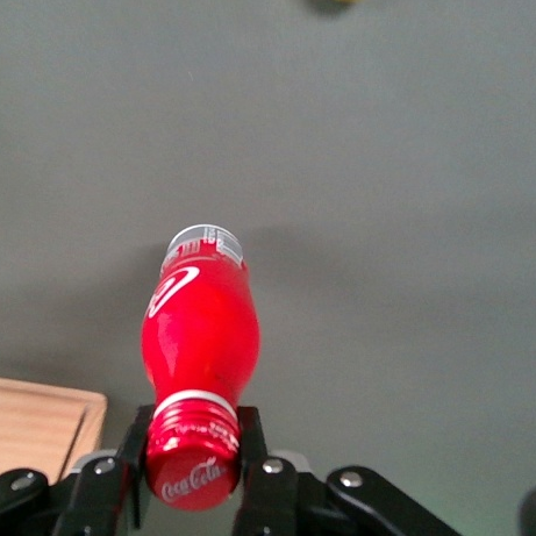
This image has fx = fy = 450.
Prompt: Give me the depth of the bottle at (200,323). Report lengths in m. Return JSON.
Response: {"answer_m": 0.171}

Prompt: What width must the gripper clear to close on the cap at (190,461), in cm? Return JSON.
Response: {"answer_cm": 2.5}

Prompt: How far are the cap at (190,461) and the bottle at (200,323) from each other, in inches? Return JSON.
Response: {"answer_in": 2.3}

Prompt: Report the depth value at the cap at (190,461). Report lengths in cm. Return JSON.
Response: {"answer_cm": 12.2}

